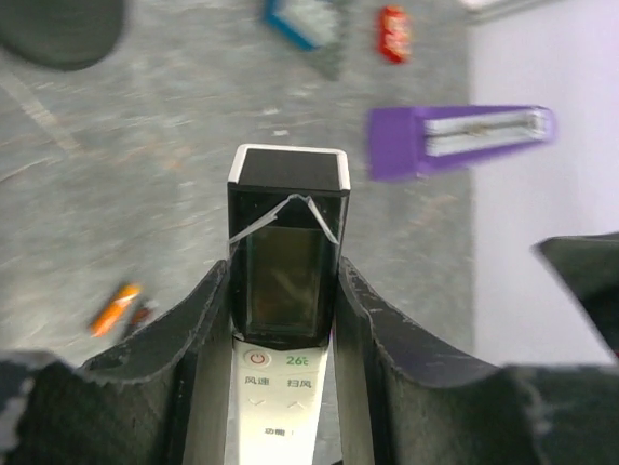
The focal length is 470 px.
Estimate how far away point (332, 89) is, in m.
0.548
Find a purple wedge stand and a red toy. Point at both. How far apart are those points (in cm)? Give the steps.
Purple wedge stand: pixel (399, 159), depth ≈ 57.2 cm
Red toy: pixel (392, 16), depth ≈ 63.2 cm
Gap in the image plane ≈ 20.1 cm
Depth gap = 63.2 − 57.2 = 6.0 cm
Distance = √(gap in the image plane² + depth gap²) = √(20.1² + 6.0²) = 21.0 cm
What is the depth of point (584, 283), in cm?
30.5
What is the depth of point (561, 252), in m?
0.284
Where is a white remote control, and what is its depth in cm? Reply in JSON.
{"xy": [278, 375], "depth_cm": 13.8}
